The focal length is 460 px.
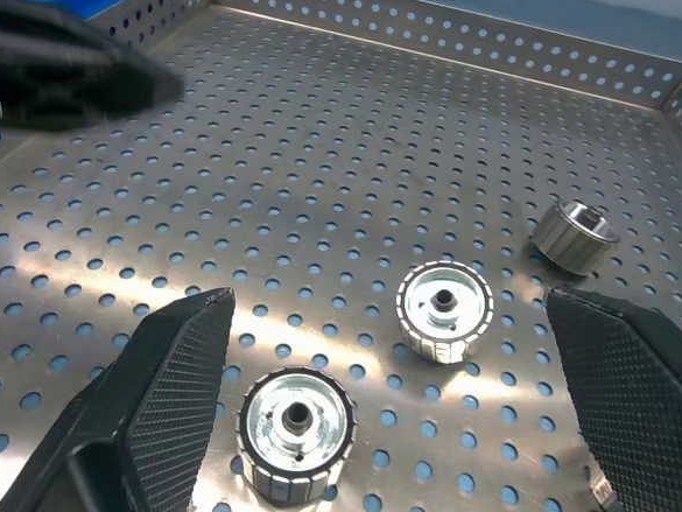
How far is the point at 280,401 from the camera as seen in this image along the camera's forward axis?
15.5 cm

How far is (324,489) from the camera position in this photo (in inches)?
6.09

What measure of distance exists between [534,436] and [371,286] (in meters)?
0.094

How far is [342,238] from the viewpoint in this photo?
0.789 ft

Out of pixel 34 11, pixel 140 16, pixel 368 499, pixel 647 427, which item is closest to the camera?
pixel 647 427

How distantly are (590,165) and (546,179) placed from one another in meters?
0.048

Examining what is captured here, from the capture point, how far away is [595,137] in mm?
352

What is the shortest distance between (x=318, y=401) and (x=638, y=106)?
0.407 meters

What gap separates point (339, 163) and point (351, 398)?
151 mm

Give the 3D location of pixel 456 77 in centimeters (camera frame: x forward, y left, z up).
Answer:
(39.1, -9.9, 15.4)

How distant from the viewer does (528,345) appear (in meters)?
0.213

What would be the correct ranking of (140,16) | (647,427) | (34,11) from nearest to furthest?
(647,427)
(34,11)
(140,16)

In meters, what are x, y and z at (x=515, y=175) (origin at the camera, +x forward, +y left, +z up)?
(0.302, -0.116, 0.053)

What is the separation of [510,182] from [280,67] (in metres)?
0.195

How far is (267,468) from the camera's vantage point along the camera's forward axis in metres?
0.139

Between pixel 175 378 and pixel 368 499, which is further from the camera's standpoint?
pixel 368 499

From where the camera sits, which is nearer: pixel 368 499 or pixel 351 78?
pixel 368 499

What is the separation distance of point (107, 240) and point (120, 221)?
1.4 centimetres

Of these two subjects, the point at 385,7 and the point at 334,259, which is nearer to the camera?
the point at 334,259

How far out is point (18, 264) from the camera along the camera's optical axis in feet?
0.661

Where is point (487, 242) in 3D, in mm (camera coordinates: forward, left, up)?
(256, -82, 8)

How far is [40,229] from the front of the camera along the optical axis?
216 mm

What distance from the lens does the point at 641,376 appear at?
0.071m
